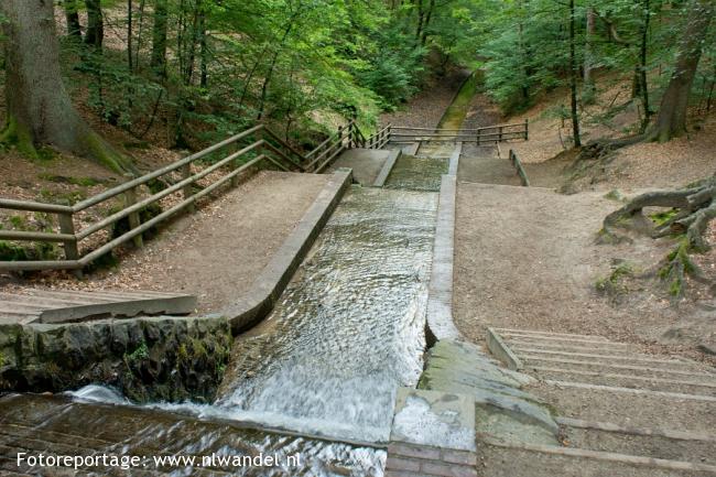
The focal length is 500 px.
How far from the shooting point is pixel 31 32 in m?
8.03

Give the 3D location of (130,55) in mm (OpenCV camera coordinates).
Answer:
(-5211, -4189, 11414)

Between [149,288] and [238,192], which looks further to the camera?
[238,192]

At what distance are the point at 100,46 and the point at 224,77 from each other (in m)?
2.85

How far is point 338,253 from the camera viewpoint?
888cm

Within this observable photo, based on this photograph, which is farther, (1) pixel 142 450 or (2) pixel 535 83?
(2) pixel 535 83

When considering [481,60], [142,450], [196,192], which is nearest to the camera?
[142,450]

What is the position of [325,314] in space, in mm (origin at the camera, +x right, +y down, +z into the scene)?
(-446, 1043, 6840)

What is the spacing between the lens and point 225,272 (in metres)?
7.38

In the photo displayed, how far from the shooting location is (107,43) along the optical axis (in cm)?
1583

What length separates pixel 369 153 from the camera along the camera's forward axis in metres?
19.1

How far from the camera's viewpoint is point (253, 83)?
1340 centimetres

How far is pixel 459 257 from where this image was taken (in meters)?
8.41

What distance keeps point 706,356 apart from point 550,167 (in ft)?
40.7

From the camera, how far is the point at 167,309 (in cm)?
573

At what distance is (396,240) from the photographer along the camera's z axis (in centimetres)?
950

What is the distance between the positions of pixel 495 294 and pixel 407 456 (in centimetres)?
494

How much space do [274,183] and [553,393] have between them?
30.1 ft

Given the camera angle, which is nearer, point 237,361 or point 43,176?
point 237,361

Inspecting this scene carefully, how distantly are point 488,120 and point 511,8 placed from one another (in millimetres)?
14894

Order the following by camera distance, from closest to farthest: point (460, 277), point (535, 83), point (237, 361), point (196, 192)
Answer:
point (237, 361), point (460, 277), point (196, 192), point (535, 83)

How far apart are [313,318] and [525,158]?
16.3 m

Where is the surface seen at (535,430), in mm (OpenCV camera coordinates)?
(1067, 1150, 2988)
